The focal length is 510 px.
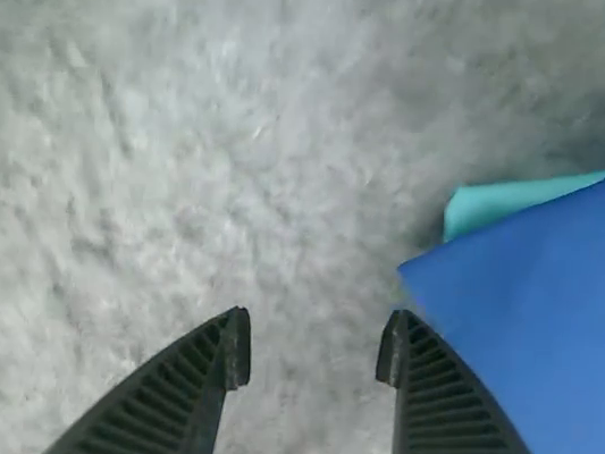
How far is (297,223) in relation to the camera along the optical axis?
198 mm

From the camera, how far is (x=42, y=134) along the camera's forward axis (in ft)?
0.605

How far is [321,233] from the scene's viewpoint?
200mm

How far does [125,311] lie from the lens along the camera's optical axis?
213mm

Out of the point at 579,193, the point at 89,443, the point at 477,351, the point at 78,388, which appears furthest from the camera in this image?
the point at 78,388

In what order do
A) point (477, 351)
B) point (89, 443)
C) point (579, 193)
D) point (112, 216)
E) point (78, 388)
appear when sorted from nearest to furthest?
point (89, 443)
point (579, 193)
point (477, 351)
point (112, 216)
point (78, 388)

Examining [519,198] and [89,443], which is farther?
[519,198]

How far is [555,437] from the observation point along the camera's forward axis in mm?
174

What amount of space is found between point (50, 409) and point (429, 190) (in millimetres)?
195

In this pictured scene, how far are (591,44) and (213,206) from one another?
142 millimetres

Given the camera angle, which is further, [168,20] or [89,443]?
[168,20]

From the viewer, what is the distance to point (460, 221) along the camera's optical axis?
0.183m

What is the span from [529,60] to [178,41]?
0.118m

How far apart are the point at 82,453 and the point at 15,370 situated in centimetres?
17.4

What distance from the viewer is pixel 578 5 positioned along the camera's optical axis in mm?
171

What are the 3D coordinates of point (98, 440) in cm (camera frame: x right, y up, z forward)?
(-3.4, -3.5, 8.3)

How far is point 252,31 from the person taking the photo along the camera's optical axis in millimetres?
173

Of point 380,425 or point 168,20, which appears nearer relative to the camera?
point 168,20

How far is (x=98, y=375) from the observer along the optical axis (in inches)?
8.89

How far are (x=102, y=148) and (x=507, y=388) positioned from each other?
166 millimetres

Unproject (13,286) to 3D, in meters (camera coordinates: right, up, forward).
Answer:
(-0.119, -0.025, 0.208)

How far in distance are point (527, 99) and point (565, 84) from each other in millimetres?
13

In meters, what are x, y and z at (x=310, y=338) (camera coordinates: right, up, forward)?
(0.003, -0.048, 0.219)
